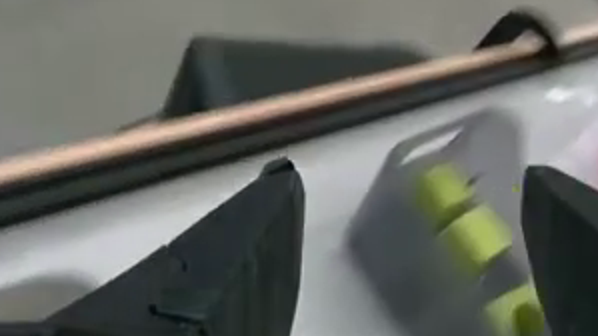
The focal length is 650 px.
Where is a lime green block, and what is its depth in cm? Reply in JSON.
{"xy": [475, 239], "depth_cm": 39.2}
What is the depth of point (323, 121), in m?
0.483
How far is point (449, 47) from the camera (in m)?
2.149
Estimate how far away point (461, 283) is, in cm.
35.6
